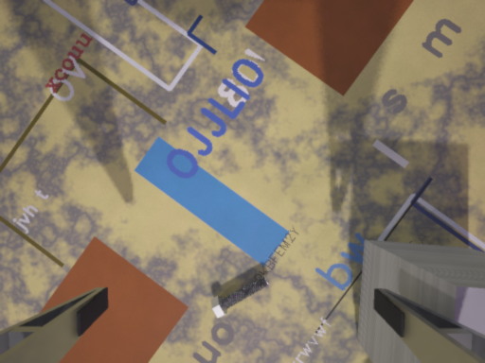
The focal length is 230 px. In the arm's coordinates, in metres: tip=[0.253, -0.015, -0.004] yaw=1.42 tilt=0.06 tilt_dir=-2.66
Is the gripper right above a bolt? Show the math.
Bolt: pixel (237, 296)
Going straight down, the gripper lands at: (243, 263)
Error right in the picture ≈ -0.004 m
Error up in the picture ≈ -0.015 m
Picture right, in the arm's axes = (cos(yaw), sin(yaw)) = (cos(1.42), sin(1.42)) = (0.150, 0.989)
Picture up, in the arm's axes = (-sin(yaw), cos(yaw)) = (-0.989, 0.150)
Move = error right × picture right + error up × picture up = -0.004 × (0.150, 0.989) + (-0.015) × (-0.989, 0.150) = (0.014, -0.006) m
New position = tip + move = (0.253, -0.015) + (0.014, -0.006) = (0.267, -0.021) m
Length of the move = √(0.014² + (-0.006)²) = 0.015 m
Lined up (within 0.02 m)? 0.015 < 0.02, so yes
